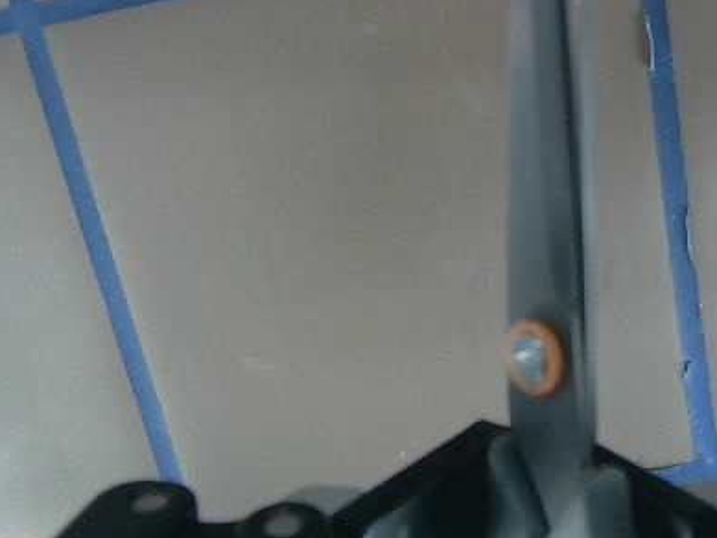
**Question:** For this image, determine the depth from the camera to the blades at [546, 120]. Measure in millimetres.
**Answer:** 120

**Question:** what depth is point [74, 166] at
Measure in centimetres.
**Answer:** 36.1

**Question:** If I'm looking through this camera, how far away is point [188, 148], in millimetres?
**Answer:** 350

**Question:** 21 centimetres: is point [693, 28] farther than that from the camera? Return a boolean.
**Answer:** true

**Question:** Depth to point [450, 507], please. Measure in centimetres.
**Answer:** 12.8

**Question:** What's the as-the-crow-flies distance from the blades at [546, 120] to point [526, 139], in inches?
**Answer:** 0.2

